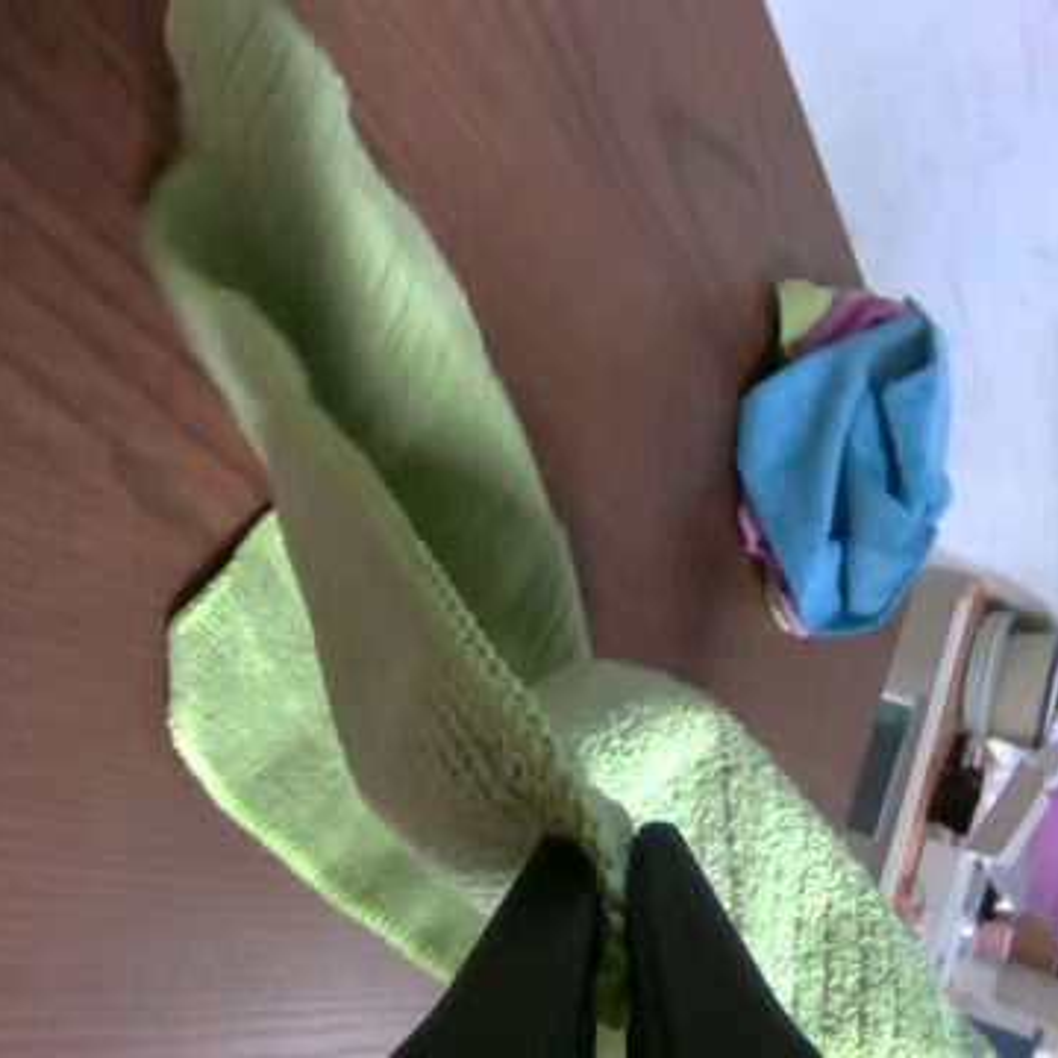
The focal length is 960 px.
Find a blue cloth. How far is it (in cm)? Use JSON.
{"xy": [841, 456], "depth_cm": 52.1}
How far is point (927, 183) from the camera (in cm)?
59.8
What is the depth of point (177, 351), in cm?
24.1
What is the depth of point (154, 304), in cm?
23.3
